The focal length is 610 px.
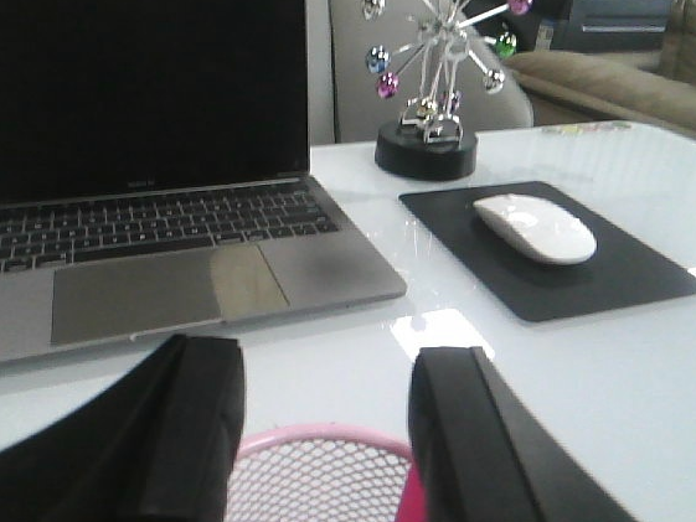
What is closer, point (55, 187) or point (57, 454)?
point (57, 454)

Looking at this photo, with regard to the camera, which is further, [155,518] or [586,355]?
[586,355]

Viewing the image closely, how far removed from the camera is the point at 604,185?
62.4 centimetres

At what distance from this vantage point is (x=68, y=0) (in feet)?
1.484

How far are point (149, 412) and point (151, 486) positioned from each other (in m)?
0.014

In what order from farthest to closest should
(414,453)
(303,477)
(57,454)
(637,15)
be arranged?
(637,15), (303,477), (414,453), (57,454)

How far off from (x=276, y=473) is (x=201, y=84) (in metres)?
0.408

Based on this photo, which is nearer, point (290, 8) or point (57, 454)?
point (57, 454)

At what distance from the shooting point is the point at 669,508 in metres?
0.284

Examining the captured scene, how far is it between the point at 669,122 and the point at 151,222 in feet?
3.577

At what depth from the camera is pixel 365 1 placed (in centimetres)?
55.6

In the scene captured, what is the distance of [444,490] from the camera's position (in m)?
0.085

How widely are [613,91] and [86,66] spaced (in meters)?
1.171

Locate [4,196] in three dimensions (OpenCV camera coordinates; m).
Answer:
(-0.274, -0.052, 0.483)

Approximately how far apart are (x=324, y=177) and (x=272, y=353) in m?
0.275

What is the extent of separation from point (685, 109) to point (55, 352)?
4.014 ft

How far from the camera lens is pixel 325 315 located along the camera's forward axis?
1.288 ft

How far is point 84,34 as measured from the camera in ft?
1.523

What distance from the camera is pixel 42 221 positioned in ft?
1.504

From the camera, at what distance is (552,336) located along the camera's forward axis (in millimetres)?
391

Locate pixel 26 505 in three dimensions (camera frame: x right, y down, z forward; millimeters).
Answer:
(-33, 25, 63)

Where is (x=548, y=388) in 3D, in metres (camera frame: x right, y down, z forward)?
(0.113, 0.072, 0.348)

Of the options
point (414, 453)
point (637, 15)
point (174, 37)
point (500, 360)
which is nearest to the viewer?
point (414, 453)
